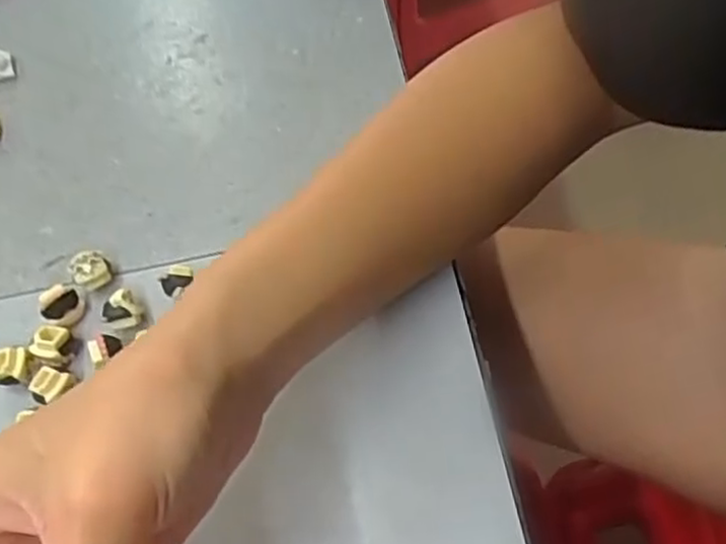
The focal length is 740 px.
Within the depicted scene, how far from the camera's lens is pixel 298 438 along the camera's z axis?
286 mm

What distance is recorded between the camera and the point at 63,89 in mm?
376

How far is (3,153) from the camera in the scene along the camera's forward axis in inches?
14.29

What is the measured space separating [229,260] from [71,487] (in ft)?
0.29

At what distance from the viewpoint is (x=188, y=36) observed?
384 millimetres

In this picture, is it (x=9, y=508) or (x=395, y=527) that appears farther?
(x=395, y=527)

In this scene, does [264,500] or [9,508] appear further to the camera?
[264,500]

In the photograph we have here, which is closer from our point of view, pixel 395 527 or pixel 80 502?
pixel 80 502

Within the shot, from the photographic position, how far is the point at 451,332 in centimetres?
30.1

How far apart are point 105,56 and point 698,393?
358mm

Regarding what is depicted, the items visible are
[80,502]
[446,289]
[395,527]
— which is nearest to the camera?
[80,502]

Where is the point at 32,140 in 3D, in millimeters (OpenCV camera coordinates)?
(-155, -61, 367)

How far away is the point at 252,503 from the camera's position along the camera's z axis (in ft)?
0.91

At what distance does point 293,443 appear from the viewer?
28.6cm

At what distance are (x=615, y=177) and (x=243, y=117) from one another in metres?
0.21

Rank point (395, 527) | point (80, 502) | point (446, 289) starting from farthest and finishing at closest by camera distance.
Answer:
1. point (446, 289)
2. point (395, 527)
3. point (80, 502)

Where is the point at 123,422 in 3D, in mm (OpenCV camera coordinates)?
(-61, 39, 194)

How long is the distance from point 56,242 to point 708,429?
13.84 inches

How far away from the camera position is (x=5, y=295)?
330 millimetres

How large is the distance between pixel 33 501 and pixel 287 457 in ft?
0.35

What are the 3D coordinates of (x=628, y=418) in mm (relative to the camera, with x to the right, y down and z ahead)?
(153, 85, 415)

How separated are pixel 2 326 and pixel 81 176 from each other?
7.7cm

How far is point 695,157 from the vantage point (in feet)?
1.36
